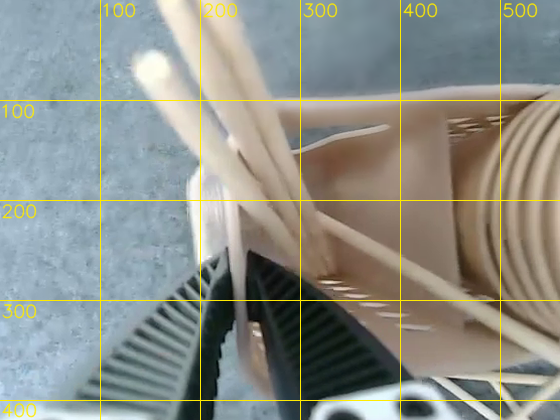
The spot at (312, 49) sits 30.9 cm from the camera.
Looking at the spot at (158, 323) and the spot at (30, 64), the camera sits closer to the spot at (158, 323).
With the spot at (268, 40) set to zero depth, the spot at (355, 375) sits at -22.6 cm.
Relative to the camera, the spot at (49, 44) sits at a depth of 31.9 cm.
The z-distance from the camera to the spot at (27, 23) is 32.2 cm.
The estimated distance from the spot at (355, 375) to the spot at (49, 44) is 32.7 cm.
